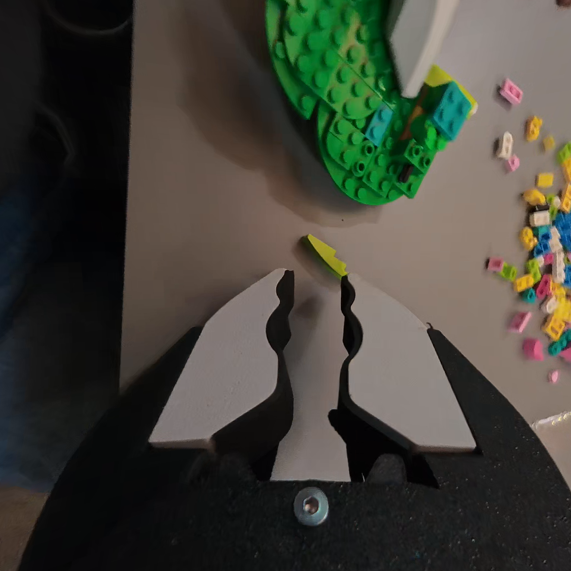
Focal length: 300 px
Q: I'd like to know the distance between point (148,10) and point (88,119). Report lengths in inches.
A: about 5 inches
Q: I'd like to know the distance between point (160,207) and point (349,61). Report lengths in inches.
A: about 4 inches
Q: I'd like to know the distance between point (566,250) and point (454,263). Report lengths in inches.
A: about 4 inches
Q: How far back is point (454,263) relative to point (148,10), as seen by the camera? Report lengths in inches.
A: about 2 inches
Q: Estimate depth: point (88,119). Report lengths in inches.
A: about 9 inches
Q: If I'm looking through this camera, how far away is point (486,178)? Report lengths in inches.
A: about 7 inches
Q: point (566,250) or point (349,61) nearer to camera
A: point (349,61)
